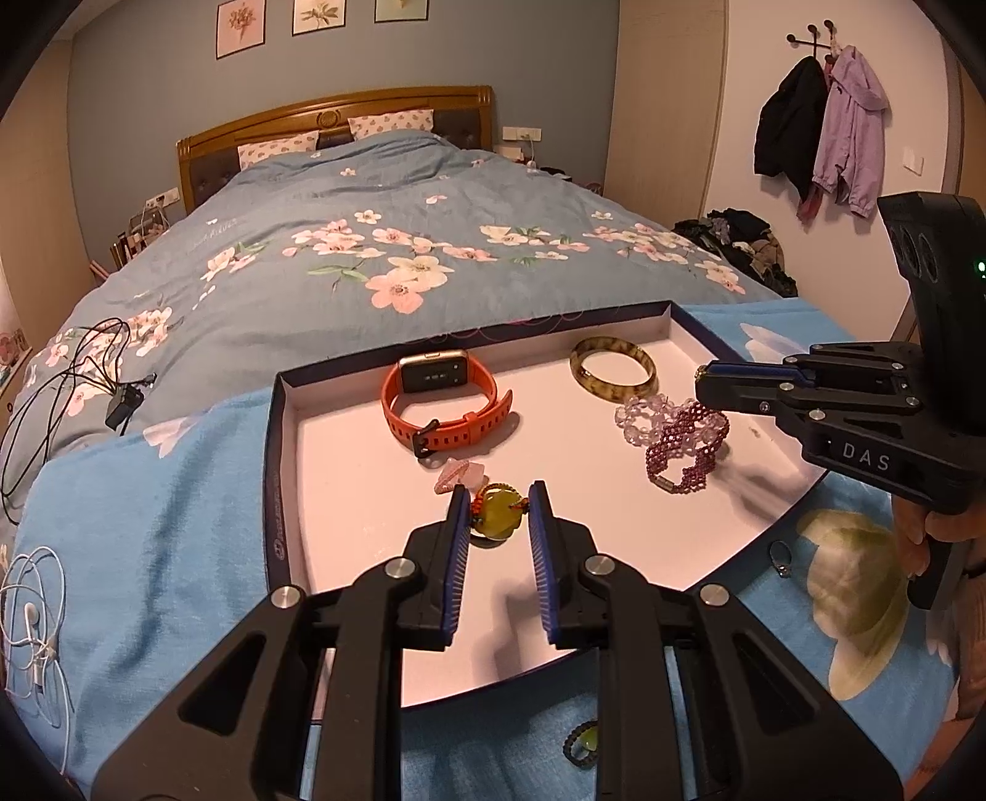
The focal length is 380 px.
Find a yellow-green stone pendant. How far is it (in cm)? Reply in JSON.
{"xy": [498, 521], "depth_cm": 11.5}
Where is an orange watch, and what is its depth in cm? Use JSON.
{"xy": [447, 368], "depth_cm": 22.3}
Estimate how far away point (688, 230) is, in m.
1.448
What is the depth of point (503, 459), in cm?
19.7
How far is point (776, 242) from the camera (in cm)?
121.7
